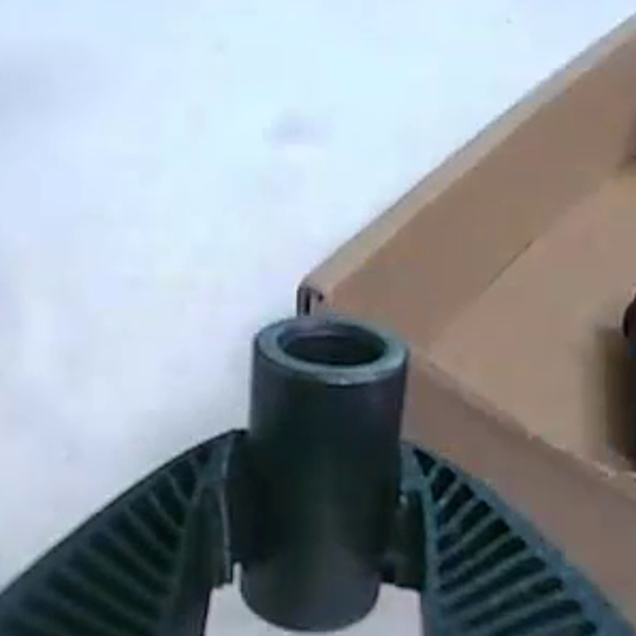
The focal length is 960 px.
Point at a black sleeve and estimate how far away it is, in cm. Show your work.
Location: (327, 468)
Edge pixels: (298, 631), (341, 318)
Size in the image = sqrt((341 - 298)^2 + (631 - 318)^2) = 316 px
Actual size ≈ 4.1 cm
Distance from the camera = focal length * actual size / size in the image = 960 * 4.1 / 316 = 12.5 cm
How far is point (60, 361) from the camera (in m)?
0.238
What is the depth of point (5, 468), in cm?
21.2
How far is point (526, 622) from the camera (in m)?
0.094
